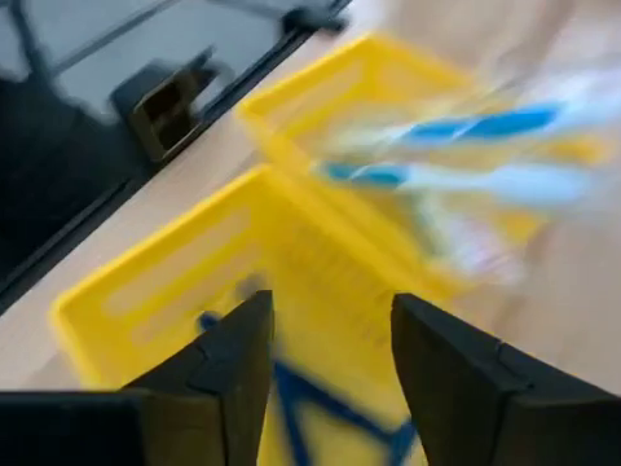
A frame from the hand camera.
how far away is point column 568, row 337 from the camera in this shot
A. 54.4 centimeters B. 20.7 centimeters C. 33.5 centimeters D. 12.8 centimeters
B. 20.7 centimeters
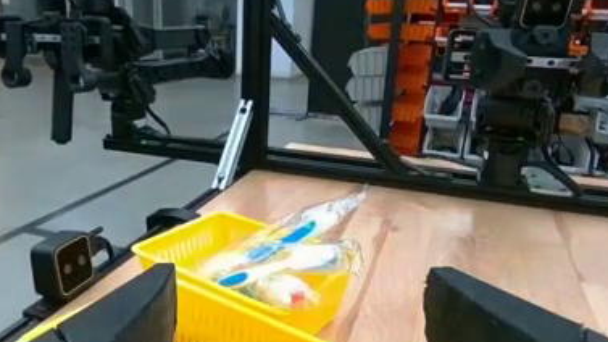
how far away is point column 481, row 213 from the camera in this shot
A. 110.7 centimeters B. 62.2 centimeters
B. 62.2 centimeters
